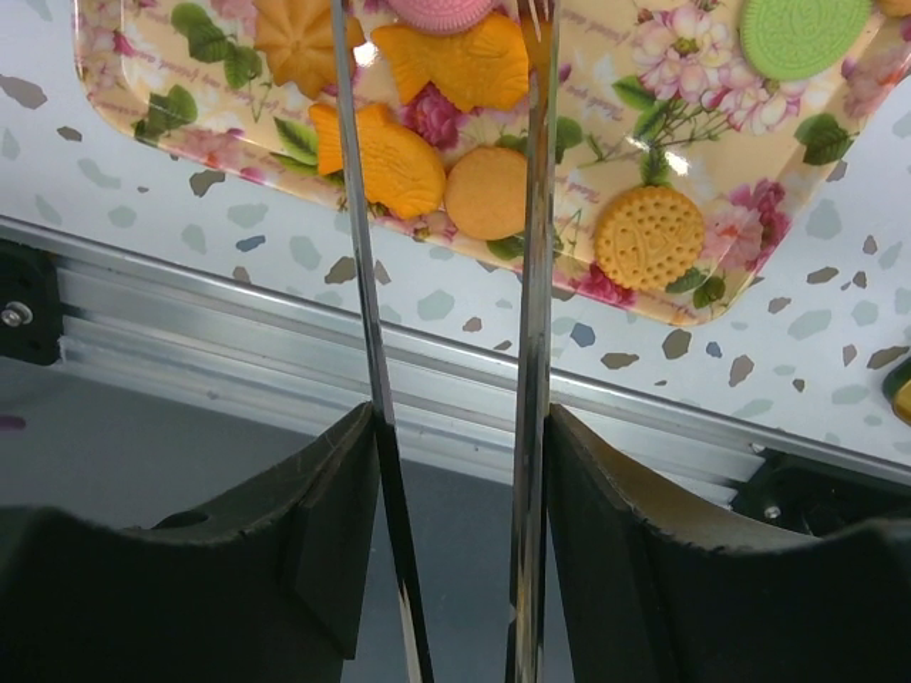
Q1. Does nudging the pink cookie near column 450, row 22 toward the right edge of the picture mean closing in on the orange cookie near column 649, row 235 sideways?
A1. yes

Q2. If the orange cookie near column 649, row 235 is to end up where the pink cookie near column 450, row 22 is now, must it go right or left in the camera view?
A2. left

